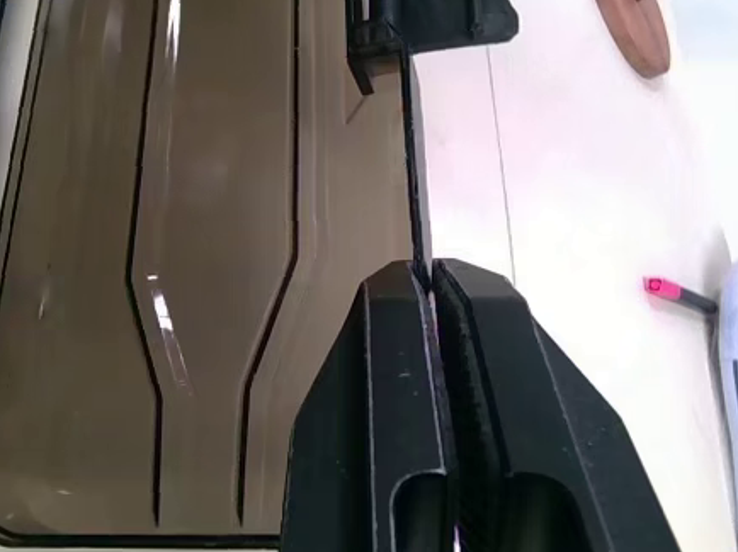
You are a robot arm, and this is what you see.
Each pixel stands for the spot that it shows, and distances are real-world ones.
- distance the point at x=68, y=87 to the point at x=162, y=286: 56 millimetres.
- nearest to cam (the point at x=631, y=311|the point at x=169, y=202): The point at x=169, y=202.
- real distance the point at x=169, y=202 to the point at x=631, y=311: 360 millimetres.
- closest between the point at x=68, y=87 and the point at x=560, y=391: The point at x=560, y=391.
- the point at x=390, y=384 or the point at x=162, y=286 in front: The point at x=390, y=384.
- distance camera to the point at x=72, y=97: 150 millimetres.
